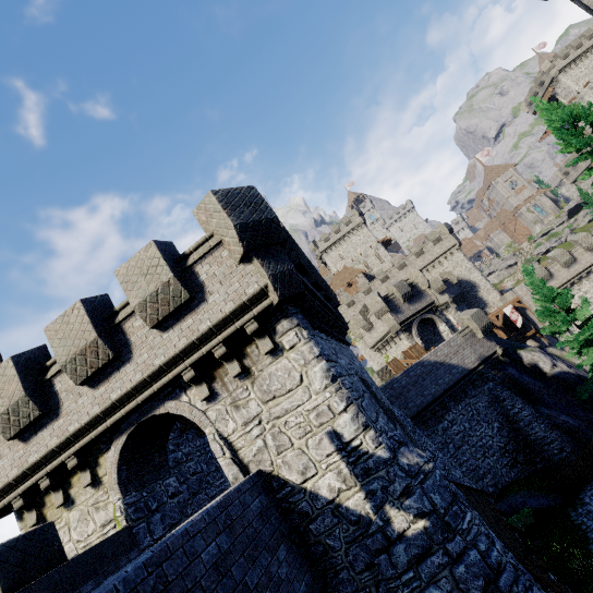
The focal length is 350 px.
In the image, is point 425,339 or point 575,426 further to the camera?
point 425,339

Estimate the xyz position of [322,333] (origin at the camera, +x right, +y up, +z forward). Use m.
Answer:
(0.75, -1.08, 10.21)

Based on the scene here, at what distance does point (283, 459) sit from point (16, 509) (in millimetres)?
7539

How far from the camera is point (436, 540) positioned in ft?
22.0

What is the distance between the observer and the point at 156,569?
13.8 ft

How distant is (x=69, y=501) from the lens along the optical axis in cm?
911

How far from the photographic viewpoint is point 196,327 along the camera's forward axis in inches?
339

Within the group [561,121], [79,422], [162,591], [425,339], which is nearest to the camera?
[162,591]

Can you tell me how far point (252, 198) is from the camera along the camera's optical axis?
29.7 feet

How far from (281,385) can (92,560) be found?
538 centimetres

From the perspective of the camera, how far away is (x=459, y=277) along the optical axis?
4866cm

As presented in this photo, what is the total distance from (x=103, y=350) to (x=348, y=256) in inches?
2352

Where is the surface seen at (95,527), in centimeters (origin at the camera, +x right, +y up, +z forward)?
(-520, -596, 877)

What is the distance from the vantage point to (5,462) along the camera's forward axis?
929 centimetres

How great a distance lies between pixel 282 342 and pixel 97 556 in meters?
6.09

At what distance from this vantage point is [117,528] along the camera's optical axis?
8.62 meters

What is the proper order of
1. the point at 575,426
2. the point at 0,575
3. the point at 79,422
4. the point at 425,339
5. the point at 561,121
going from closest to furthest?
the point at 0,575 → the point at 79,422 → the point at 575,426 → the point at 561,121 → the point at 425,339

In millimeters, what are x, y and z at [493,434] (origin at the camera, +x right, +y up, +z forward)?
(13199, -9265, 22976)

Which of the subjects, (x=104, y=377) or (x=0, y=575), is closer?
(x=0, y=575)

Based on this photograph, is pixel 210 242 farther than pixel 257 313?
Yes

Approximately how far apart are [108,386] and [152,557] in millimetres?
5656

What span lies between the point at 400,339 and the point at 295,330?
23.9 meters

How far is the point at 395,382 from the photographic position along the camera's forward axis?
22967 millimetres
